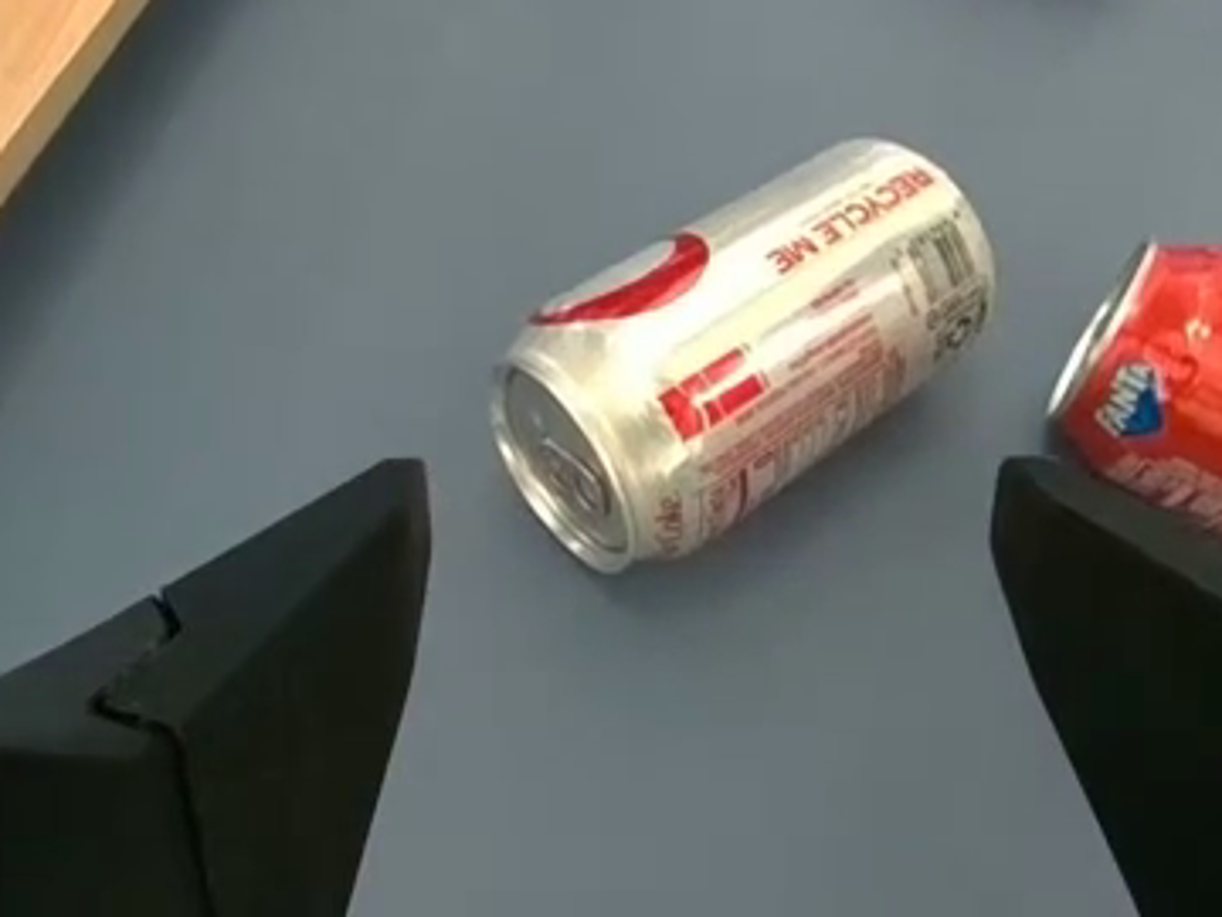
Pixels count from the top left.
> Let me know the depth of the silver canned beverage located at (687, 378).
~227 mm
> gripper aperture needed for the silver canned beverage located at (687, 378)?
~60 mm
> how long is the silver canned beverage located at (687, 378) actually, not in the image
~126 mm
